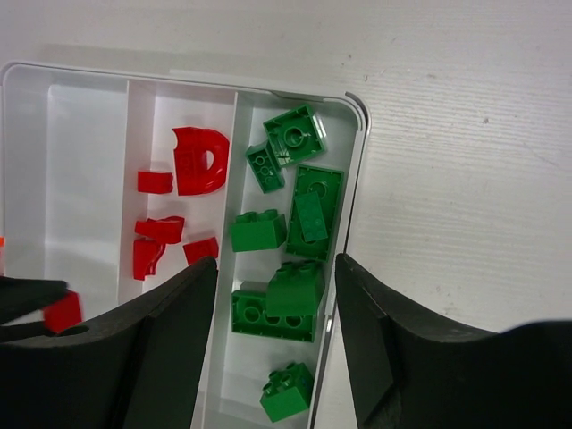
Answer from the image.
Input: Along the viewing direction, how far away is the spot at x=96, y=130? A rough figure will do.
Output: 29 cm
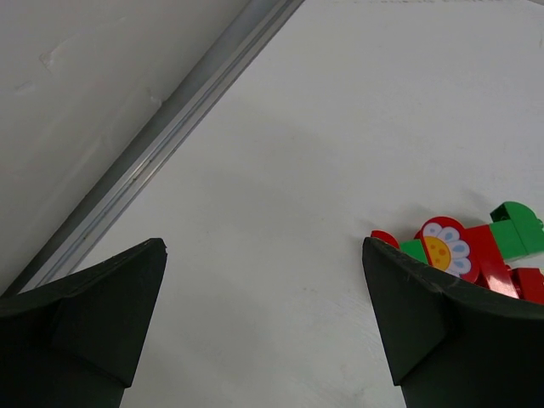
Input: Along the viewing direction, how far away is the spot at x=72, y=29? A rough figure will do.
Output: 30 cm
